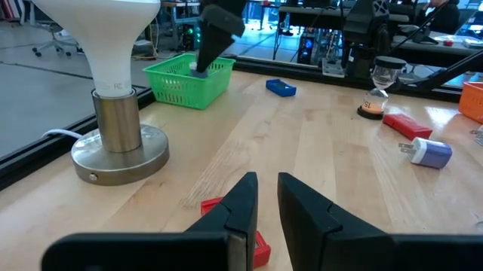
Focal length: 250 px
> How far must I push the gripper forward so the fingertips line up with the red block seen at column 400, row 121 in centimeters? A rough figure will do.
27 cm
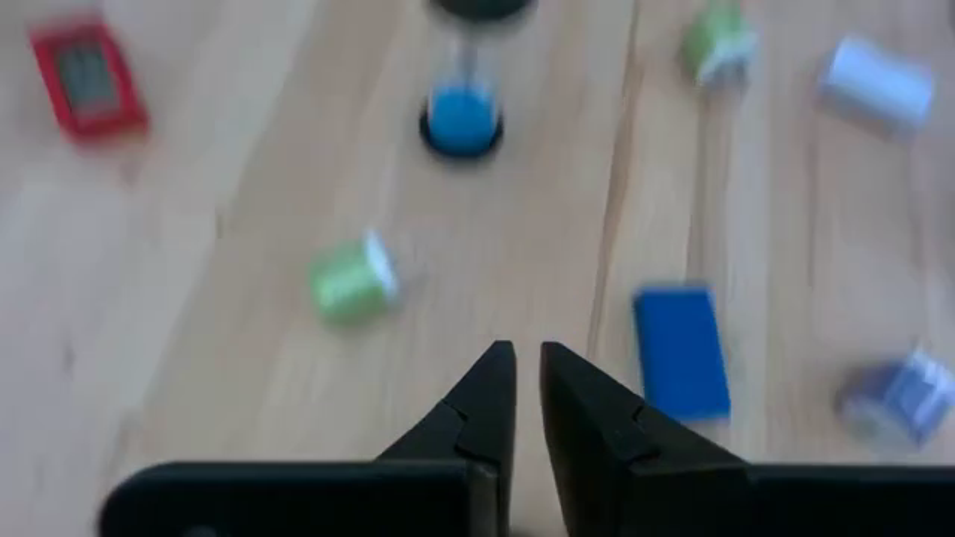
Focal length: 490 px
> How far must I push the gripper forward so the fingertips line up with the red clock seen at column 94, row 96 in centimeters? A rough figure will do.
15 cm
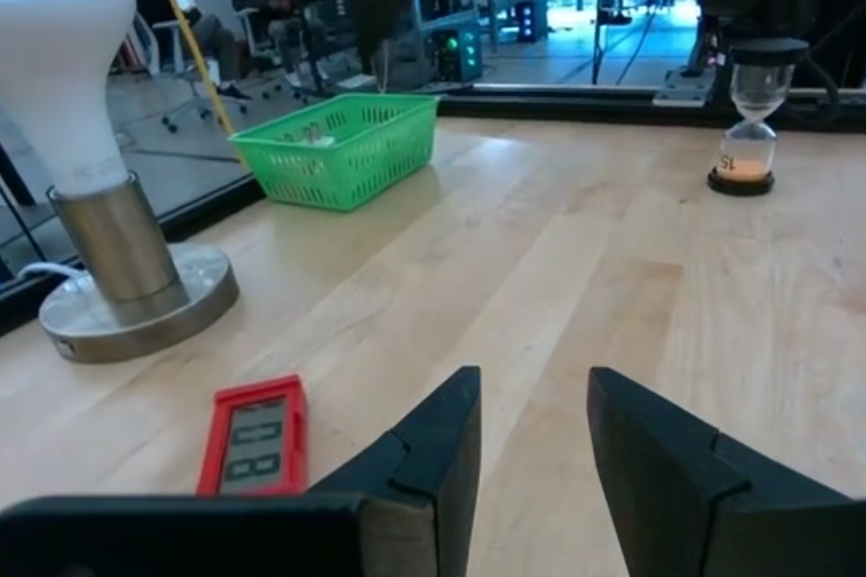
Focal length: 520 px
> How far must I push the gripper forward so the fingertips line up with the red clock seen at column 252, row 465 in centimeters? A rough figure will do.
6 cm
